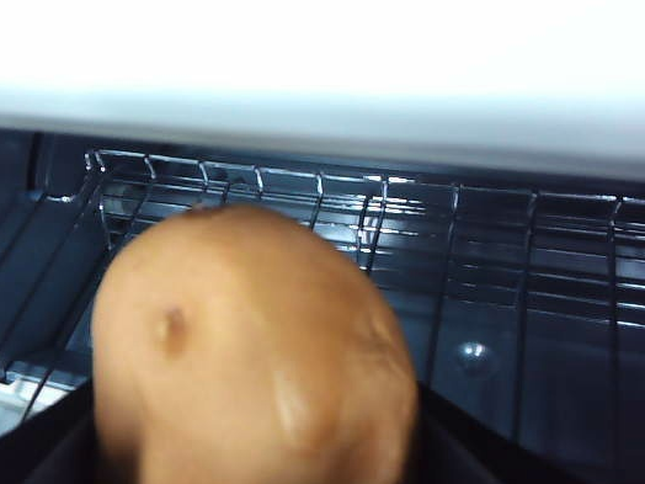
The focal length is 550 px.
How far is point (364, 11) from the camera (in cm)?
5.5
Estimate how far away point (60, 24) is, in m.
0.06
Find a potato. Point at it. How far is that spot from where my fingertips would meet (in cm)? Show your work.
Where the fingertips would meet: at (260, 377), depth ≈ 13.4 cm
Potato: at (257, 394), depth ≈ 7.5 cm
Ahead = object depth - fingertip depth = 7.5 - 13.4 = -5.9 cm
Right of the fingertips ≈ 0.0 cm
Down from the fingertips ≈ -0.9 cm
Total distance = √(ahead² + right² + down²) = √((-5.9)² + 0.0² + (-0.9)²) = 6.0 cm
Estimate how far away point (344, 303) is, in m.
0.09
